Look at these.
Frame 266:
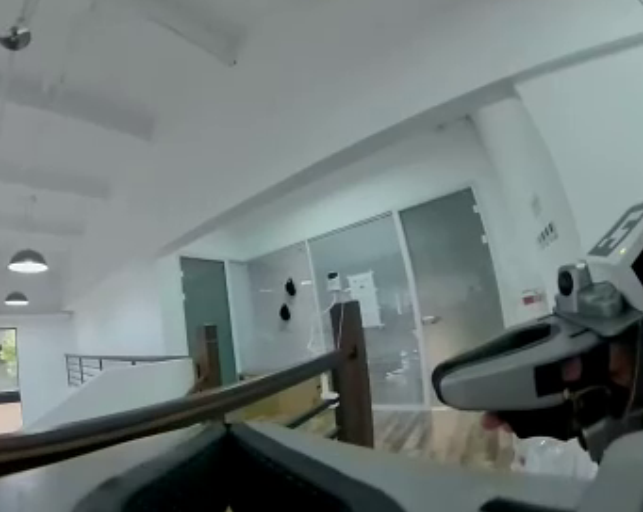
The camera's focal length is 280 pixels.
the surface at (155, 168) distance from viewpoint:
10.0 ft
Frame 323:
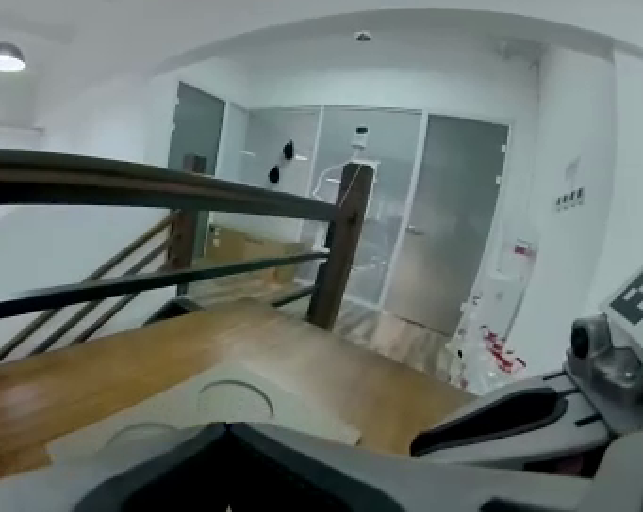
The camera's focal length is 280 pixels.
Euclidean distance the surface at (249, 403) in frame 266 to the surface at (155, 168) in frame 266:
10.6 ft
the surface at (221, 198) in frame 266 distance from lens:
7.7 ft
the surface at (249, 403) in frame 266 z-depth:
2.9 ft
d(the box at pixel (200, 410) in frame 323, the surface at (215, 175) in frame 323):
14.1 ft
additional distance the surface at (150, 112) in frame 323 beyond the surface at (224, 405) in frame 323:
8.2 ft
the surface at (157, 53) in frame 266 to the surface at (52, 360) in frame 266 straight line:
20.8 ft
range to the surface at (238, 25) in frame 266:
7.2 ft
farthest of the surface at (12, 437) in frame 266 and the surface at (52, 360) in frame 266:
the surface at (52, 360) in frame 266
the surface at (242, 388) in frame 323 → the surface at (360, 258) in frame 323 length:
11.9 ft
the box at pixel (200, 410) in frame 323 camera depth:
0.8 ft
